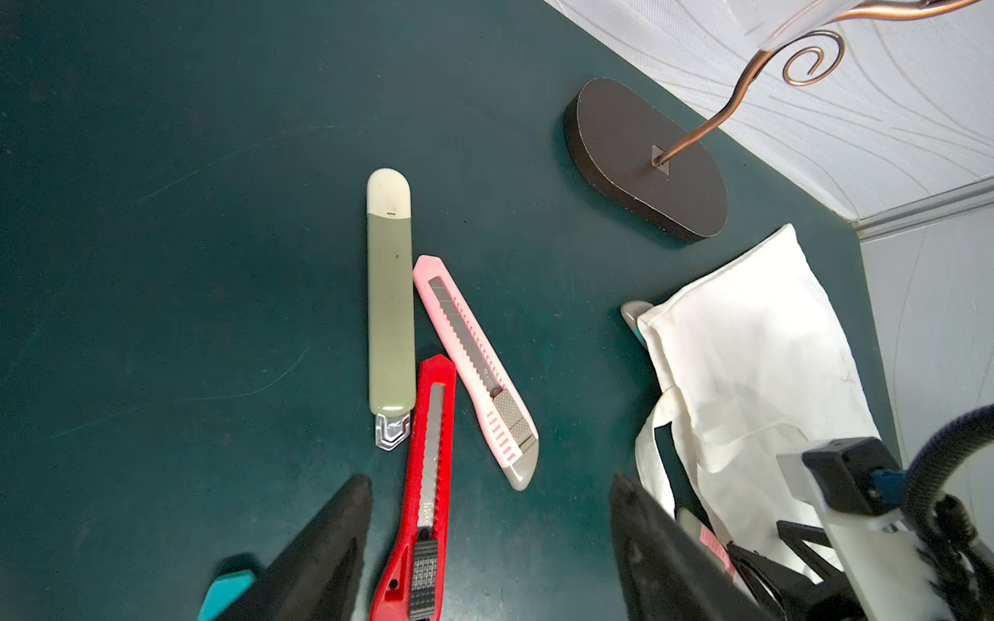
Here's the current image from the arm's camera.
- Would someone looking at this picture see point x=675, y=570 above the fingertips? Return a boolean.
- False.
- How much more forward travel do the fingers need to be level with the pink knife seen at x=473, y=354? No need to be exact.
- 0.13 m.
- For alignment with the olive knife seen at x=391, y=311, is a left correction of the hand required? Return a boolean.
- True
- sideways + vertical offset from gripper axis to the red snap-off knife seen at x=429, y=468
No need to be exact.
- Left 0.04 m and down 0.09 m.
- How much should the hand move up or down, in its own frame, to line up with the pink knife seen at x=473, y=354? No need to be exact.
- Down 0.05 m.
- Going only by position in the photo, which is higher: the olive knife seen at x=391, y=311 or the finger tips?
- The olive knife seen at x=391, y=311.
